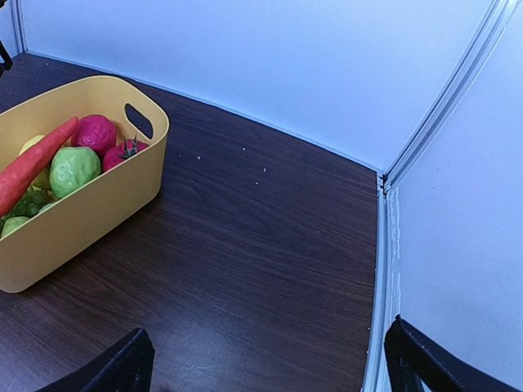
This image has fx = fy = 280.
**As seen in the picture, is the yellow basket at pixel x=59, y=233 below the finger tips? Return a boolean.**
False

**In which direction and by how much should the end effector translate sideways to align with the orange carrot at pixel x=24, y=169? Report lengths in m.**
Left: 0.284m

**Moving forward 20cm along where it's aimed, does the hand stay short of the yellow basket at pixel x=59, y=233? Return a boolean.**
False

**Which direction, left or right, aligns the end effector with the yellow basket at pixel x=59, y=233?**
Left

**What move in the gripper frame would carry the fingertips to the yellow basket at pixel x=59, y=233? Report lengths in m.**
Left: 0.209m, down: 0.038m and forward: 0.126m

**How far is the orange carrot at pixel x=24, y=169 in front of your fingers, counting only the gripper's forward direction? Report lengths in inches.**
6.6in

